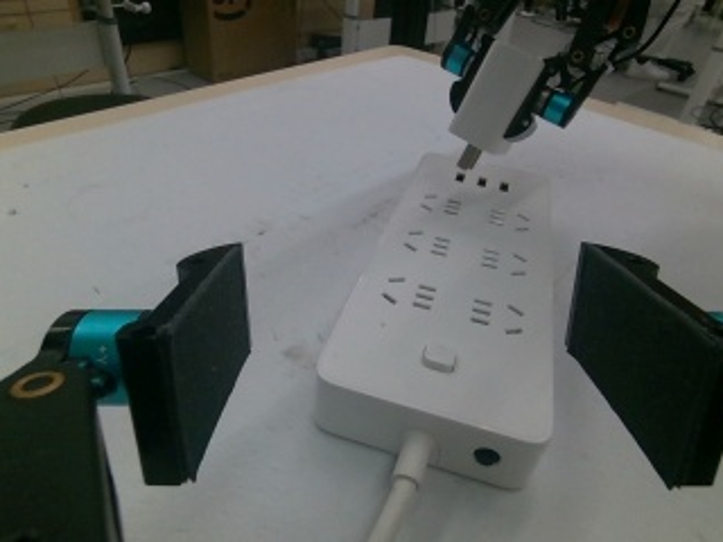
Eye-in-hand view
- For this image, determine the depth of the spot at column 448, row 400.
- ~17.2 cm
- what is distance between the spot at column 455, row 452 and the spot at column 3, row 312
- ~21.3 cm
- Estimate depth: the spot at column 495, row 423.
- ~16.6 cm
